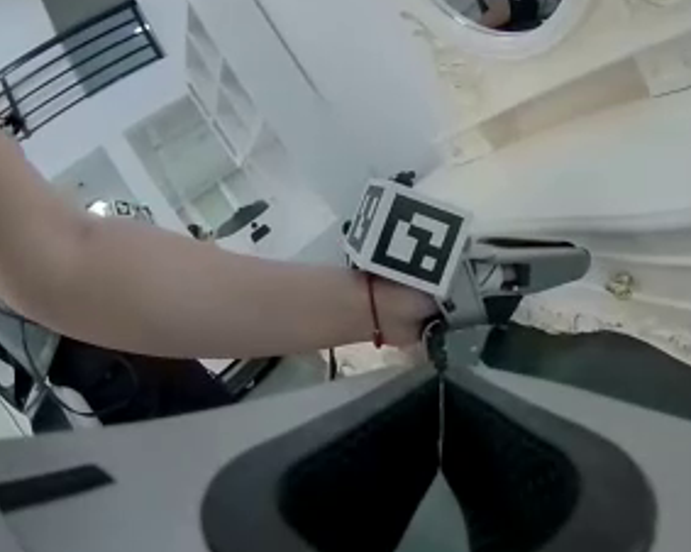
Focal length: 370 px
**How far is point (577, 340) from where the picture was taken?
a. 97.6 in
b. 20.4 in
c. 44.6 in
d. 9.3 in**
b

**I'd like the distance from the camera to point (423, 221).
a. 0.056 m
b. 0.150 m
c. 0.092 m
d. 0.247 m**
d

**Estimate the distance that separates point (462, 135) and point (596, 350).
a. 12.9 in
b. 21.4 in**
b

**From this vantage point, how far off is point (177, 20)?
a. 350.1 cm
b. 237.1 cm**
b

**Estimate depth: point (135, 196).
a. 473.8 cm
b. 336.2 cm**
b

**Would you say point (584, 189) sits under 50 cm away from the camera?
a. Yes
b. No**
a

